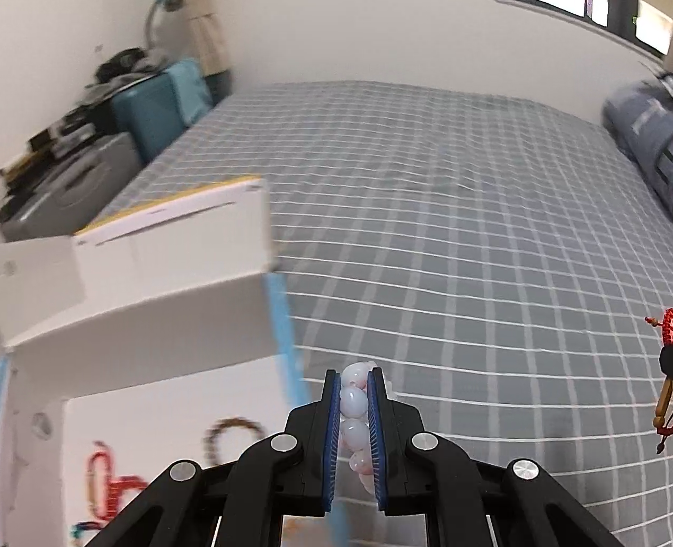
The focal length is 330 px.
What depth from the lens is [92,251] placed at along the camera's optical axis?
1.404 feet

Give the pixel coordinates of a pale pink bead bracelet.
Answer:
(354, 423)

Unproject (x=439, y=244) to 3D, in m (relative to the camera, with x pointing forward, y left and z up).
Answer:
(0.474, -0.153, 0.045)

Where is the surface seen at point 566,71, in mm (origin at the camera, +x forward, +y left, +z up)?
(755, -774, 734)

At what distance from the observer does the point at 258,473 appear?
0.194 feet

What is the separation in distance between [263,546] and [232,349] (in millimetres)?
294

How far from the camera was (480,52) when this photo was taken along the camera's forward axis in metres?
0.836

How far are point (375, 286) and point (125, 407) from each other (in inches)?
13.58

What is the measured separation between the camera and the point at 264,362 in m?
0.335

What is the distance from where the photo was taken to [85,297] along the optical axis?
431 millimetres

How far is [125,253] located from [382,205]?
0.439 meters

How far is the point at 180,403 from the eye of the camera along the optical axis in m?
0.302

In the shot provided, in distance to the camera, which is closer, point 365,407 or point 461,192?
point 365,407

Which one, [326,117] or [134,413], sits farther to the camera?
[326,117]

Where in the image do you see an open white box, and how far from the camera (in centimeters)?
(142, 358), 29.0 centimeters

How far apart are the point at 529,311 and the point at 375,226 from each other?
267mm

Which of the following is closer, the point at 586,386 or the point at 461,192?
the point at 586,386

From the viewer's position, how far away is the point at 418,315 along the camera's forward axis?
1.225 feet

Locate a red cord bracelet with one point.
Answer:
(670, 327)

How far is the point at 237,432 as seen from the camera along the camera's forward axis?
0.915ft
